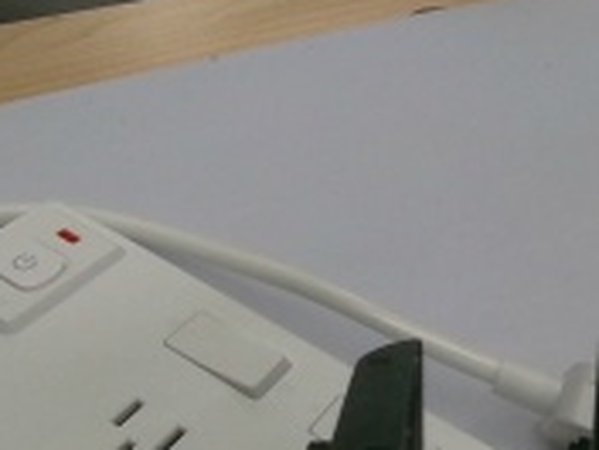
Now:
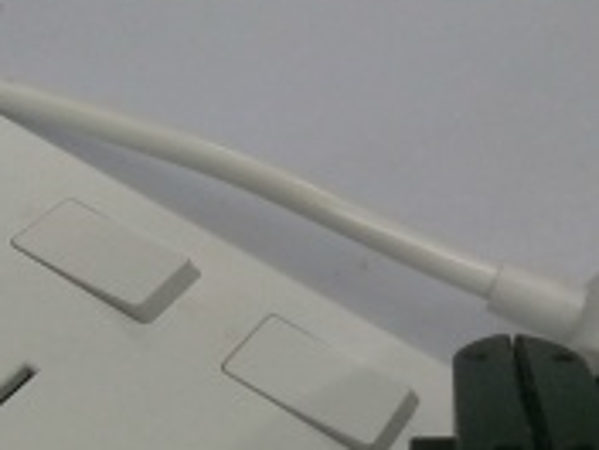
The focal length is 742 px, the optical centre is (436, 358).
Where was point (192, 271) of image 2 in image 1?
[287, 363]
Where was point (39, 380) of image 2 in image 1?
[188, 437]
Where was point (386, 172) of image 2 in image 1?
[418, 285]
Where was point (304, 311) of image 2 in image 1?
hidden
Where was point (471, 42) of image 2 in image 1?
[484, 181]
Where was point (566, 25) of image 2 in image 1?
[560, 165]
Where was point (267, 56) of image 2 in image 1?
[327, 194]
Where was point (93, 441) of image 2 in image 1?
out of view
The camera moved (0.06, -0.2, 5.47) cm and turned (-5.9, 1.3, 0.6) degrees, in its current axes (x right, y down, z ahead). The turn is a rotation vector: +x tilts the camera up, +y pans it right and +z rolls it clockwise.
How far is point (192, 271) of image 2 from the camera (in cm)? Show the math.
Match in image 1: (287, 363)
Lens distortion: small
With the camera's turn undone = (287, 363) rotated by (5.9, -1.3, -0.6) degrees = (268, 288)
Parallax in x = 268 − 192 = 76 px
Pixels from centre = 268 − 436 = -168 px
Depth = (focal length × move right − pixels from centre × move ahead) ÷ parallax = (742 × 0.06 − (-168) × 5.47) ÷ 76 = (44.52 − (-918.96)) ÷ 76 = 963.48 ÷ 76 = 12.7 cm
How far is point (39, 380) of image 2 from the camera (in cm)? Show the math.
Match in image 1: (188, 437)
Lens distortion: small
With the camera's turn undone = (188, 437) rotated by (5.9, -1.3, -0.6) degrees = (171, 363)
Parallax in x = 171 − 39 = 132 px
Pixels from centre = 171 − 436 = -265 px
Depth = (focal length × move right − pixels from centre × move ahead) ÷ parallax = (742 × 0.06 − (-265) × 5.47) ÷ 132 = (44.52 − (-1449.55)) ÷ 132 = 1494.07 ÷ 132 = 11.3 cm
